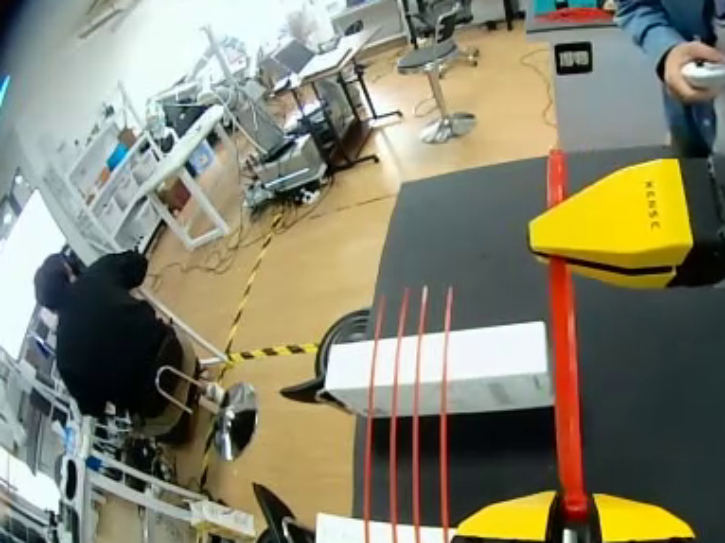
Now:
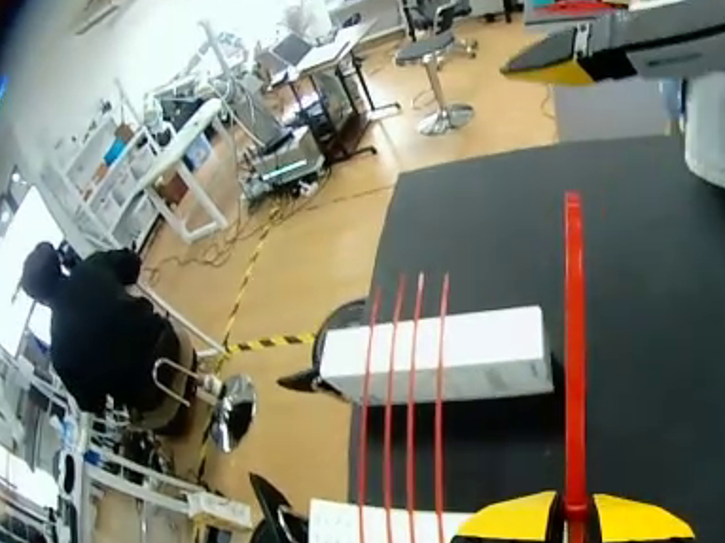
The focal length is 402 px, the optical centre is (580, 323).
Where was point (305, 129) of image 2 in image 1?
[308, 136]
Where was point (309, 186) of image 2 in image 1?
[311, 194]
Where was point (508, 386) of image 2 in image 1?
[512, 400]
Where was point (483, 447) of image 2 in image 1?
[488, 460]
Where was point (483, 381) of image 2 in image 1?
[487, 394]
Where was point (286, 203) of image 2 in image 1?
[289, 211]
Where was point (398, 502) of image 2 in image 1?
[404, 515]
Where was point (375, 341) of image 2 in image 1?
[379, 353]
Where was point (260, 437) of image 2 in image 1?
[263, 448]
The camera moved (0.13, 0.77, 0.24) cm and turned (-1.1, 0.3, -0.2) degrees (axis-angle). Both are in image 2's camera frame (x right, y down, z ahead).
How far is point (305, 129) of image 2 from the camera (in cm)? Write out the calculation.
Match in image 1: (308, 136)
Lens distortion: too large to triangulate
Depth by eye ≈ 185.6 cm
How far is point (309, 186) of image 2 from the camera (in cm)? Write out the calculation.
Match in image 1: (311, 194)
Lens distortion: too large to triangulate
Depth by eye ≈ 199.7 cm
